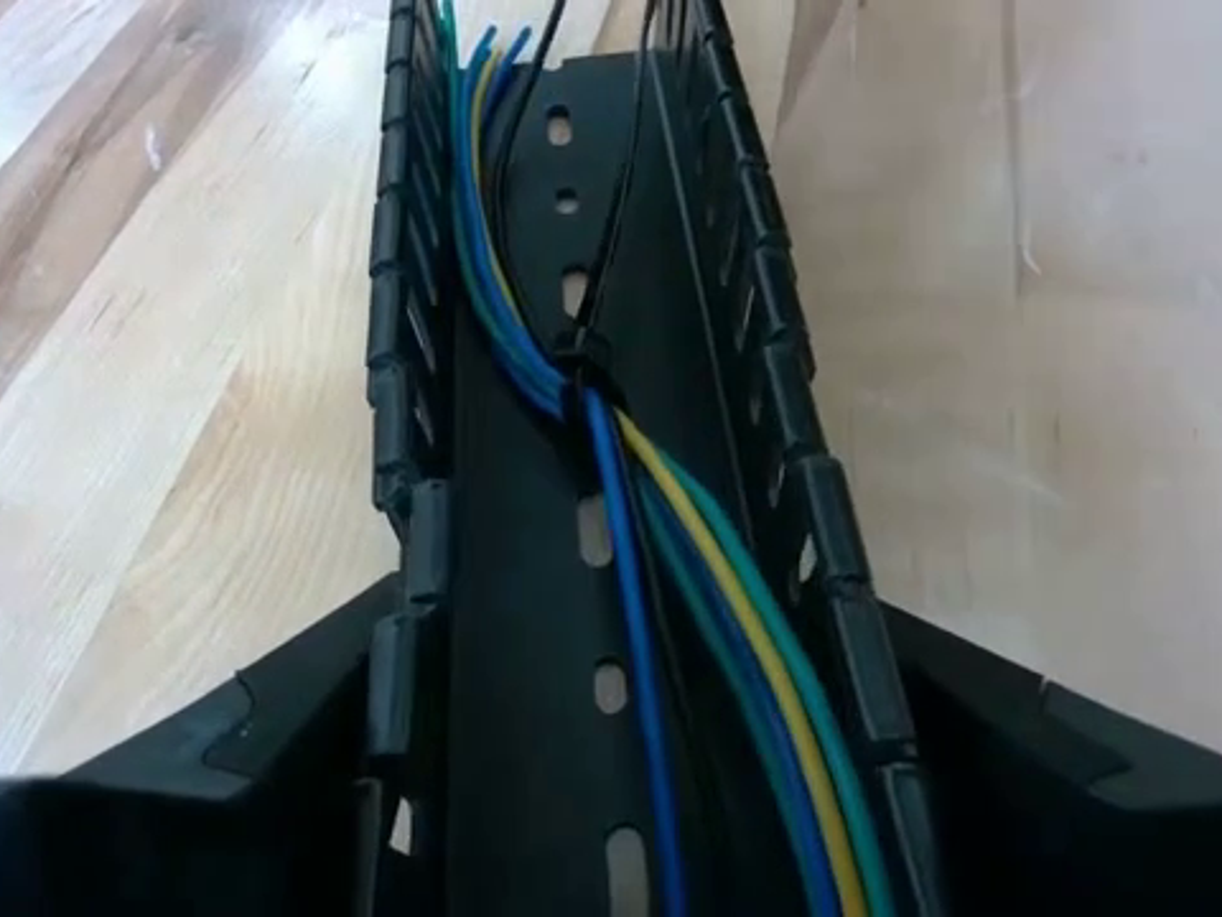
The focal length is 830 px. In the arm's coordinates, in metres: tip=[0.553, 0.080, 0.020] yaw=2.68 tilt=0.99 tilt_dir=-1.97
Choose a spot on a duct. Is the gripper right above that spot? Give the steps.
Duct: at (512, 561)
Going straight down, the gripper lands at: (616, 623)
Offset right in the image ≈ -0.015 m
Offset up in the image ≈ 0.012 m
Image right, in the arm's axes = (cos(yaw), sin(yaw)) = (cos(2.68), sin(2.68)) = (-0.895, 0.445)
Image up, in the arm's axes = (-sin(yaw), cos(yaw)) = (-0.445, -0.895)
Move = offset right × image right + offset up × image up = -0.015 × (-0.895, 0.445) + 0.012 × (-0.445, -0.895) = (0.008, -0.017) m
Goal = tip + move = (0.553, 0.080) + (0.008, -0.017) = (0.561, 0.063) m
Length of the move = √(0.008² + (-0.017)²) = 0.019 m
Lined up (within 0.02 m)? 0.019 < 0.02, so yes
